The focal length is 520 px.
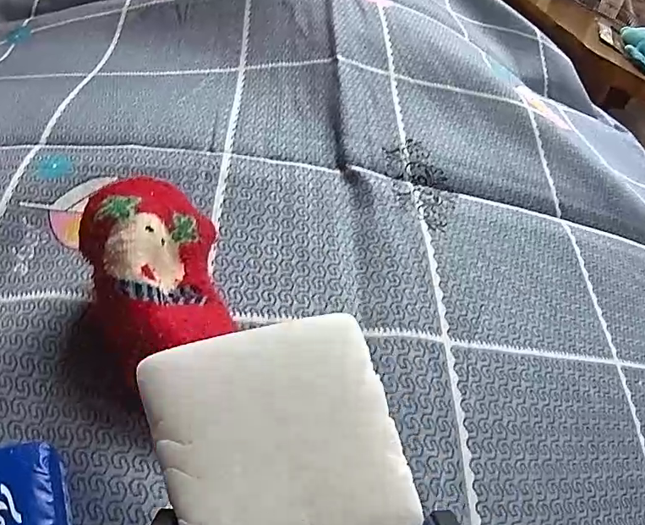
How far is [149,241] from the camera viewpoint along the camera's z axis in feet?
0.566

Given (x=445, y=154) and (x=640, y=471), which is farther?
(x=445, y=154)

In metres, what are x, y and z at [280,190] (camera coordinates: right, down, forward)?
(-0.021, -0.037, 0.263)

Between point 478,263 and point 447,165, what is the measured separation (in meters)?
0.076

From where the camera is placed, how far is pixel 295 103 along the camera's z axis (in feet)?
1.059

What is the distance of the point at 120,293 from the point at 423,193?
0.594ft

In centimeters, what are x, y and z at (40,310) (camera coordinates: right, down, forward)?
(-11.4, 1.5, 18.8)

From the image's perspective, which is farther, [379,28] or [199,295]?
[379,28]

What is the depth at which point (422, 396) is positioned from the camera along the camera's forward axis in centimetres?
19.8

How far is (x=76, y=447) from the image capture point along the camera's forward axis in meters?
0.153

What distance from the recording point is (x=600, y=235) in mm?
315

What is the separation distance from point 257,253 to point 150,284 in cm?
7.2

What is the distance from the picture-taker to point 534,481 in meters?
0.183

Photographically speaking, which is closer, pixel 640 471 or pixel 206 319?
pixel 206 319

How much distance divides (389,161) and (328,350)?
196 millimetres

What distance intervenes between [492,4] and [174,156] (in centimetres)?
44.2

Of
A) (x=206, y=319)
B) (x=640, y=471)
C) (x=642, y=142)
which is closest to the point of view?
(x=206, y=319)

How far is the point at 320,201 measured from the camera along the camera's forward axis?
264mm

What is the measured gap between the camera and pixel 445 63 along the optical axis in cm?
36.5

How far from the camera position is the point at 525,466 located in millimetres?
187

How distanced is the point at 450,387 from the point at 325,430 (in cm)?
10.6

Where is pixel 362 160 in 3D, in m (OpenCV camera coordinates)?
(0.022, -0.058, 0.292)

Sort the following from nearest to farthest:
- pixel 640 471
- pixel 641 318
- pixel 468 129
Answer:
pixel 640 471
pixel 641 318
pixel 468 129
